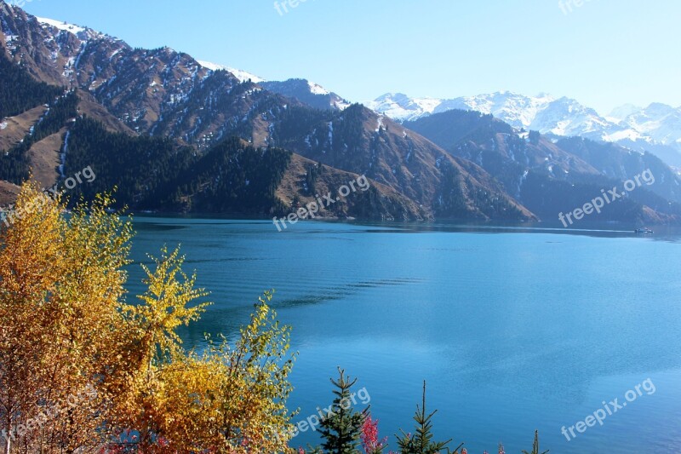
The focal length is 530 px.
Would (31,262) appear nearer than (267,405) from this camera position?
No

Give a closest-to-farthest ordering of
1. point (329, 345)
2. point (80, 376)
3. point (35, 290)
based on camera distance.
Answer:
point (80, 376)
point (35, 290)
point (329, 345)

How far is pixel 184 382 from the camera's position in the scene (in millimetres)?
23781

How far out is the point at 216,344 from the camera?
6612 centimetres

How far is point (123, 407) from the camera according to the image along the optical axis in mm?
21734

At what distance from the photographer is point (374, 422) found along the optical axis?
41906 mm

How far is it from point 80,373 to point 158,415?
11.9 ft

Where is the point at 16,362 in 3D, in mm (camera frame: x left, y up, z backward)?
(13746, -5744, -22422)

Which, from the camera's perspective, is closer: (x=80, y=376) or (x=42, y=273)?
(x=80, y=376)

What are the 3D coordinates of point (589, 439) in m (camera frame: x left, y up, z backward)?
(-22.41, -19.16, -47.56)

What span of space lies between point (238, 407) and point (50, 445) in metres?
7.43

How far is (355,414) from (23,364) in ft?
54.9

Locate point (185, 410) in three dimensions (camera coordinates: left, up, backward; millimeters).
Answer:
(6611, -7825, -22484)

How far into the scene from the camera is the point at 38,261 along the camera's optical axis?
3062 centimetres

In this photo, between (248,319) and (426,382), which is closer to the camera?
(426,382)

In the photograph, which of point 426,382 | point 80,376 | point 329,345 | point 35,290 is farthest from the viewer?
point 329,345

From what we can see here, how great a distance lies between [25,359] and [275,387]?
10.5 metres

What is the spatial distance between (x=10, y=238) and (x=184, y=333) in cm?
4496

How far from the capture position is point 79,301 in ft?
75.9

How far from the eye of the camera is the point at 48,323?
23094 mm

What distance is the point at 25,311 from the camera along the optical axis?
23078mm

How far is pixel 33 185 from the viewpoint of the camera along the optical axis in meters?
36.4

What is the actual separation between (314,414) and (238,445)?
2711 centimetres
